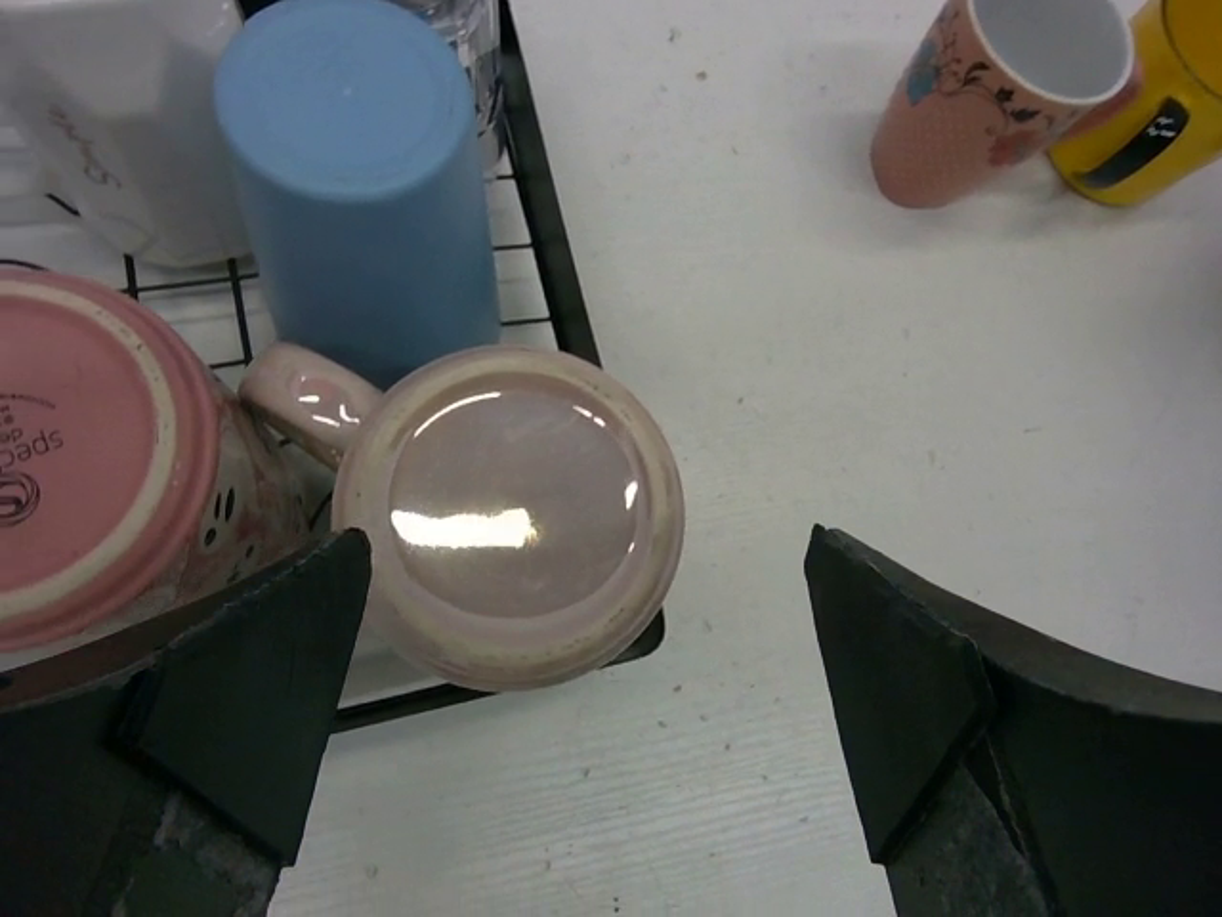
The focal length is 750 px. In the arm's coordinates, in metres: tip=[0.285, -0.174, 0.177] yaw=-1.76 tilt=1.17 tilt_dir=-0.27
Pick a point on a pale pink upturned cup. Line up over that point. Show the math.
Pale pink upturned cup: at (512, 512)
Spot straight below the gripper: (568, 601)
Gap right in the picture ≈ -0.014 m
Gap up in the picture ≈ 0.019 m
Picture right, in the arm's axes = (cos(yaw), sin(yaw)) = (cos(-1.76), sin(-1.76)) = (-0.188, -0.982)
Picture up, in the arm's axes = (-sin(yaw), cos(yaw)) = (0.982, -0.188)
Move = gap right * picture right + gap up * picture up = -0.014 * (-0.188, -0.982) + 0.019 * (0.982, -0.188) = (0.021, 0.010) m
Target = tip + move = (0.285, -0.174) + (0.021, 0.010) = (0.306, -0.164) m
Length of the move = sqrt(0.021^2 + 0.010^2) = 0.023 m
Lined up to begin with (within 0.02 m)? 0.023 >= 0.02, so no
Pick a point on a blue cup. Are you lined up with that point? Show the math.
Blue cup: at (354, 172)
Spot straight below the gripper: (568, 601)
Gap right in the picture ≈ -0.055 m
Gap up in the picture ≈ 0.093 m
Picture right, in the arm's axes = (cos(yaw), sin(yaw)) = (cos(-1.76), sin(-1.76)) = (-0.188, -0.982)
Picture up, in the arm's axes = (-sin(yaw), cos(yaw)) = (0.982, -0.188)
Move = gap right * picture right + gap up * picture up = -0.055 * (-0.188, -0.982) + 0.093 * (0.982, -0.188) = (0.102, 0.037) m
Target = tip + move = (0.285, -0.174) + (0.102, 0.037) = (0.387, -0.137) m
Length of the move = sqrt(0.102^2 + 0.037^2) = 0.109 m
Lined up (within 0.02 m)? 0.109 >= 0.02, so no
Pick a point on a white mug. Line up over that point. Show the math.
White mug: at (115, 134)
Spot straight below the gripper: (568, 601)
Gap right in the picture ≈ -0.134 m
Gap up in the picture ≈ 0.137 m
Picture right, in the arm's axes = (cos(yaw), sin(yaw)) = (cos(-1.76), sin(-1.76)) = (-0.188, -0.982)
Picture up, in the arm's axes = (-sin(yaw), cos(yaw)) = (0.982, -0.188)
Move = gap right * picture right + gap up * picture up = -0.134 * (-0.188, -0.982) + 0.137 * (0.982, -0.188) = (0.160, 0.106) m
Target = tip + move = (0.285, -0.174) + (0.160, 0.106) = (0.445, -0.068) m
Length of the move = sqrt(0.160^2 + 0.106^2) = 0.192 m
Lined up to begin with (within 0.02 m)? 0.192 >= 0.02, so no
